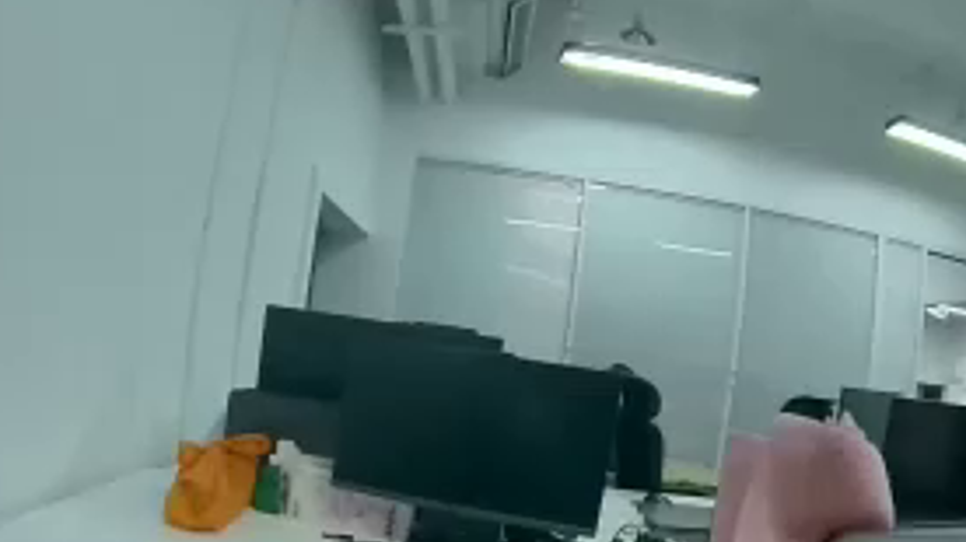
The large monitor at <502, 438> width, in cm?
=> 32.7
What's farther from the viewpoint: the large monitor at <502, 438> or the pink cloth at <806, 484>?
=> large monitor
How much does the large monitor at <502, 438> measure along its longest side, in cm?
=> 52.5
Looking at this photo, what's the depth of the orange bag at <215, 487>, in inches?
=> 38.4
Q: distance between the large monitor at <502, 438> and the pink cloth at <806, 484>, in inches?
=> 33.0
